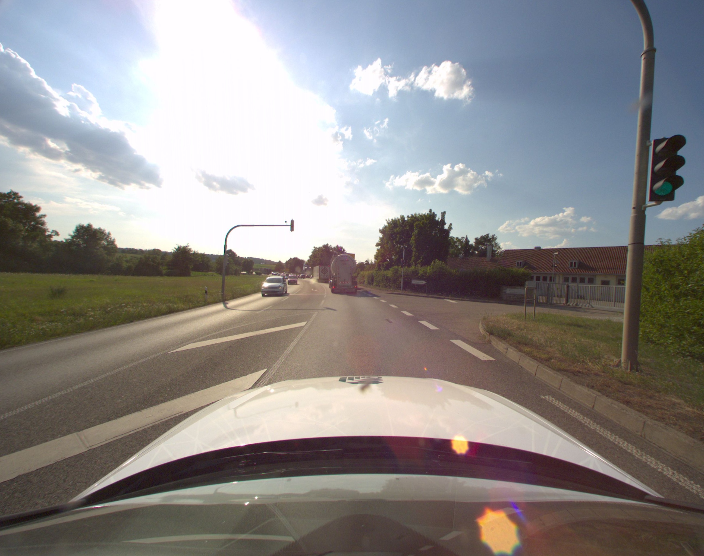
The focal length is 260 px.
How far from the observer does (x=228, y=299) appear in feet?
61.3

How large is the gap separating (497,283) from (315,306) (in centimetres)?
1826

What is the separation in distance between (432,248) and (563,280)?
1177 inches

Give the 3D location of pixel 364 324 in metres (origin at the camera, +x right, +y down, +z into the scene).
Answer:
(0.26, 1.54, 8.59)

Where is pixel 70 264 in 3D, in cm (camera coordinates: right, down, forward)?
(-4868, -194, 4478)

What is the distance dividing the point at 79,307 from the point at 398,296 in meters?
19.1

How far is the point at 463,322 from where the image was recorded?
9.02 meters

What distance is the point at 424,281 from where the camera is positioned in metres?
26.5

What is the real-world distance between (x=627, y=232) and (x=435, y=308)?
1027 centimetres

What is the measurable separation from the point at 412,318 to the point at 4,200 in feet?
248

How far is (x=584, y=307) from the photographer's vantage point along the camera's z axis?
75.5 feet

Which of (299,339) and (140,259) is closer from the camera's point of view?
(299,339)

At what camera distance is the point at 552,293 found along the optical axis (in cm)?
2391

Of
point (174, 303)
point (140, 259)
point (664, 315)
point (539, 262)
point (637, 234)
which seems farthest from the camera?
point (140, 259)

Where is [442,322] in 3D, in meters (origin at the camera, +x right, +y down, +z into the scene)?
(2.91, 1.54, 9.00)

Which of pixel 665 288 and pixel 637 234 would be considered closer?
pixel 637 234

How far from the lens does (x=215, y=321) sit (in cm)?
958

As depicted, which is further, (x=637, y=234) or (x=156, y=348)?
(x=156, y=348)

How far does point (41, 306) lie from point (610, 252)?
63137mm

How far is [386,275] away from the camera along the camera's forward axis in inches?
1265

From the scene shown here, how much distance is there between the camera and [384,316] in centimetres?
1048

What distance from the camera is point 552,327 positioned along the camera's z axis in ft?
24.4

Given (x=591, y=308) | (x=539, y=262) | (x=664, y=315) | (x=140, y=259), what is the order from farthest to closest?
(x=140, y=259) > (x=539, y=262) > (x=591, y=308) > (x=664, y=315)
